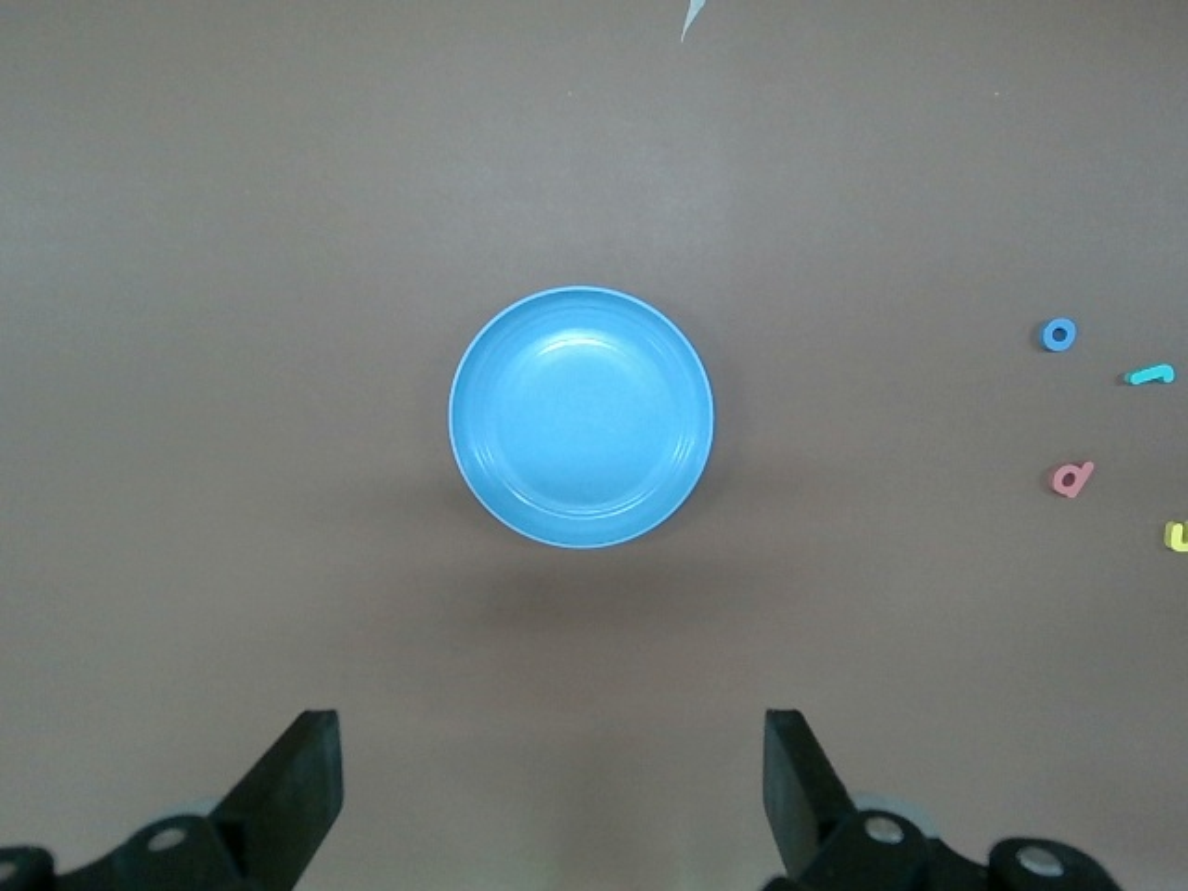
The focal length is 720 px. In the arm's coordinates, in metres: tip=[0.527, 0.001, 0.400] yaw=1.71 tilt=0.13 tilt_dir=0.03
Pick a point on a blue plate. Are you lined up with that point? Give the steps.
Blue plate: at (580, 398)
Going straight down, the gripper lands at: (593, 424)
Gap right in the image ≈ -0.010 m
Gap up in the image ≈ 0.021 m
Image right, in the arm's axes = (cos(yaw), sin(yaw)) = (cos(1.71), sin(1.71)) = (-0.139, 0.990)
Image up, in the arm's axes = (-sin(yaw), cos(yaw)) = (-0.990, -0.139)
Move = gap right × image right + gap up × image up = -0.010 × (-0.139, 0.990) + 0.021 × (-0.990, -0.139) = (-0.019, -0.013) m
Target = tip + move = (0.527, 0.001) + (-0.019, -0.013) = (0.508, -0.012) m
Distance to move = √((-0.019)² + (-0.013)²) = 0.023 m
Lined up (within 0.02 m)? 0.023 ≥ 0.02, so no
